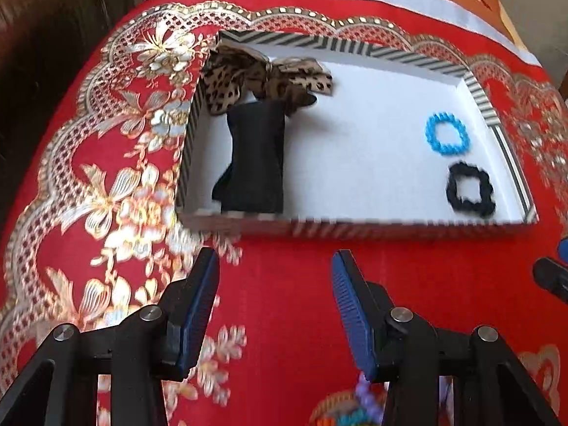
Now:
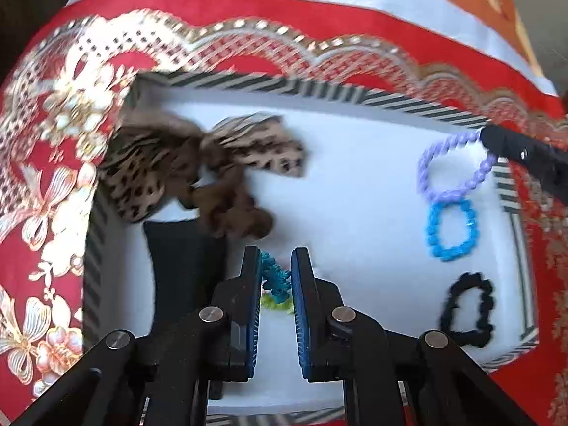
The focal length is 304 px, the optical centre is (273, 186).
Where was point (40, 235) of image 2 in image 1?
[139, 128]
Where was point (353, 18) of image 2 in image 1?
[361, 6]
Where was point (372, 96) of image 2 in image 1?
[377, 49]
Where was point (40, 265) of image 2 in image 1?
[136, 147]
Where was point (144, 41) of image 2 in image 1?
[217, 19]
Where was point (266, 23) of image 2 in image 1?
[301, 10]
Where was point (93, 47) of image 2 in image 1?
[177, 22]
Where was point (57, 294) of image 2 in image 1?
[150, 163]
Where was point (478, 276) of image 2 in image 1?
[474, 168]
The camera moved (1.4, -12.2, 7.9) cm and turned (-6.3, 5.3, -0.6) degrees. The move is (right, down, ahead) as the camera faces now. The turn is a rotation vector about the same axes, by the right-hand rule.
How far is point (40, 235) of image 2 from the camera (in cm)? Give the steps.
Same point in image 1: (139, 128)
Lens distortion: too large to triangulate
Estimated depth ≈ 17.1 cm
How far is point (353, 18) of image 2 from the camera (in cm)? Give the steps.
Same point in image 1: (361, 6)
Lens distortion: too large to triangulate
Estimated depth ≈ 25.3 cm
